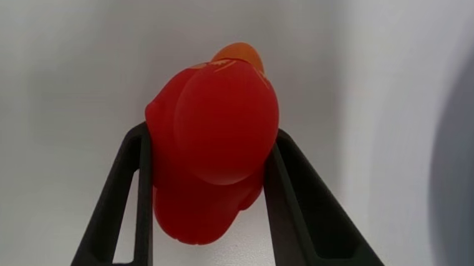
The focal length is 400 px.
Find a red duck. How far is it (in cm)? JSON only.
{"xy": [223, 130], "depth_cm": 10.0}
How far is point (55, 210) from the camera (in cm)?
14.2
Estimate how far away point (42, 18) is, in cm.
14.0
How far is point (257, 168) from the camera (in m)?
0.103
